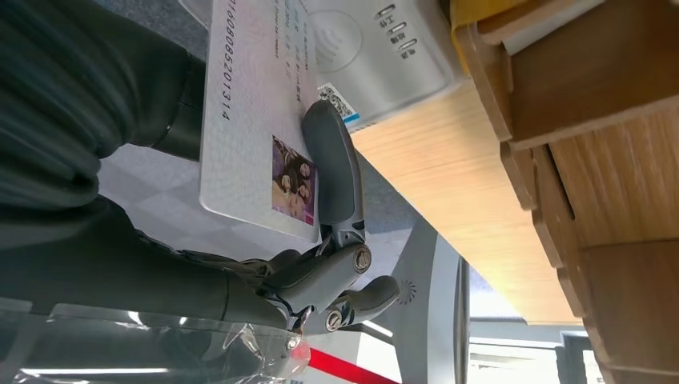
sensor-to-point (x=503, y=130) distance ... 0.10 metres
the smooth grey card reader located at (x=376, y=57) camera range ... 0.14 metres
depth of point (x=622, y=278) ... 0.14 metres
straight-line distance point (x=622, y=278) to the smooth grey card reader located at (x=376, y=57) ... 0.14 metres
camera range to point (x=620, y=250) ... 0.15 metres
